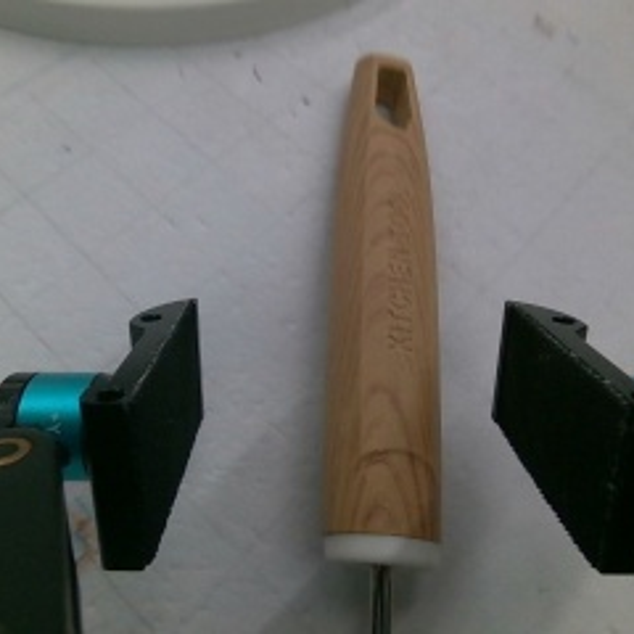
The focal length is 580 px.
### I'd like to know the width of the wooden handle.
0.8 in

